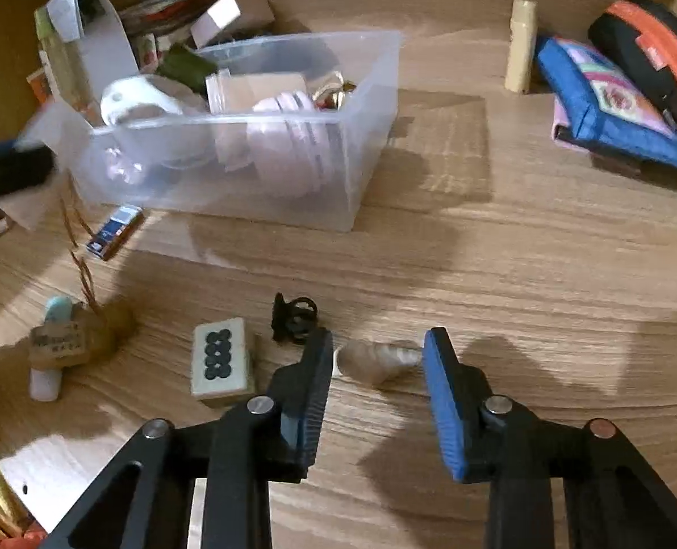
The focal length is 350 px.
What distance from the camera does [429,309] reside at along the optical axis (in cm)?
15.4

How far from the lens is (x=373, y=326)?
15.3 cm

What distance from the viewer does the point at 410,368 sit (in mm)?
135

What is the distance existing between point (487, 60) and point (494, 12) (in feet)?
0.194

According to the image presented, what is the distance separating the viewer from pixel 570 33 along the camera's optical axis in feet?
0.805

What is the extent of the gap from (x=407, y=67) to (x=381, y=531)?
0.416m

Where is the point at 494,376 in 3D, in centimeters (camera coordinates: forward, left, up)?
(12.8, -6.2, -4.3)

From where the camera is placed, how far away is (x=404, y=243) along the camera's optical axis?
18.2cm

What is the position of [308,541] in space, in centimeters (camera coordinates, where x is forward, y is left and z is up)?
(9.9, 1.4, -9.5)

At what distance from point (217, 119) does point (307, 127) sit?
4.6cm

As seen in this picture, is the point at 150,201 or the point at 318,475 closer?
the point at 318,475

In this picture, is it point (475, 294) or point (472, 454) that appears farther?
point (475, 294)

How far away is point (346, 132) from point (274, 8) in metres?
0.328

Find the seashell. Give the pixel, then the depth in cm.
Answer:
(377, 358), 13.5 cm

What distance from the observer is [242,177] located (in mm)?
180

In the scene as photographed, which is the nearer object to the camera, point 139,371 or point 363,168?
point 139,371

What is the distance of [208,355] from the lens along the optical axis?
135mm

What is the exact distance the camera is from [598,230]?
167mm
